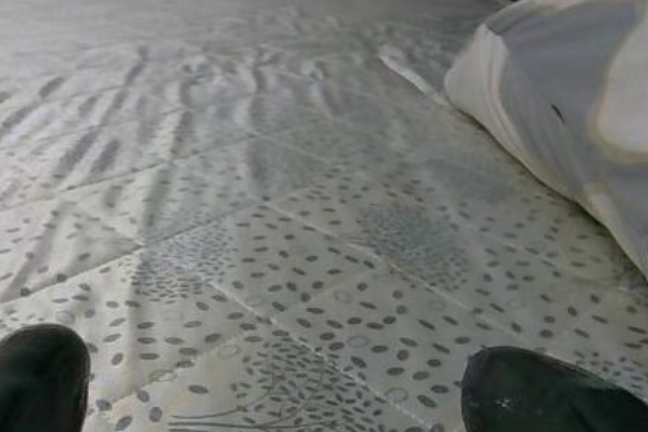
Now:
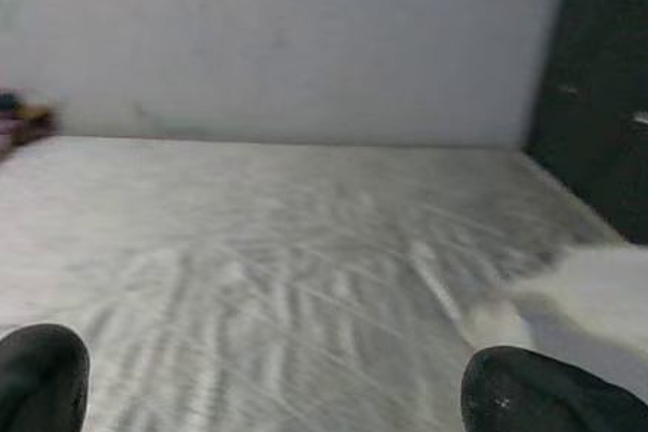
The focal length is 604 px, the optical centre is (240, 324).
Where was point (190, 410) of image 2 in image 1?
[153, 136]
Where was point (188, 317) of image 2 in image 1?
[147, 83]
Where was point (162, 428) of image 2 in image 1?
[123, 146]
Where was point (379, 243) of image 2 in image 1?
[344, 44]
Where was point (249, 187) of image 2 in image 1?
[206, 10]
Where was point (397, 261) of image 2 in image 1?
[363, 55]
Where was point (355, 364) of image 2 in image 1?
[326, 112]
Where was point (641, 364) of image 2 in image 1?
out of view
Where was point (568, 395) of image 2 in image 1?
on the gripper
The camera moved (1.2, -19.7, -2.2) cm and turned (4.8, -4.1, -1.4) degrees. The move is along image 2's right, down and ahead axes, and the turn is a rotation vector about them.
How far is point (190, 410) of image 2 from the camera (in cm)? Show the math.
Same point in image 1: (153, 136)
Lens distortion: small
With the camera's turn undone = (153, 136) rotated by (-4.8, 4.1, 1.4) degrees = (202, 190)
Parallax in y = 190 - 410 = -220 px
Pixels from centre = 190 - 324 = -134 px
Depth = (focal length * move down - pixels from centre * move ahead) / parallax = (604 * (-19.7) - (-134) * (-2.2)) / (-220) = (-11898.8 - 294.8) / (-220) = -12193.6 / (-220) = 55.4 cm
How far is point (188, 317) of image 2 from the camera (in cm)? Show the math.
Same point in image 1: (147, 83)
Lens distortion: small
With the camera's turn undone = (147, 83) rotated by (-4.8, 4.1, 1.4) degrees = (198, 140)
Parallax in y = 140 - 317 = -177 px
Pixels from centre = 140 - 324 = -184 px
Depth = (focal length * move down - pixels from centre * move ahead) / parallax = (604 * (-19.7) - (-184) * (-2.2)) / (-177) = (-11898.8 - 404.8) / (-177) = -12303.6 / (-177) = 69.5 cm
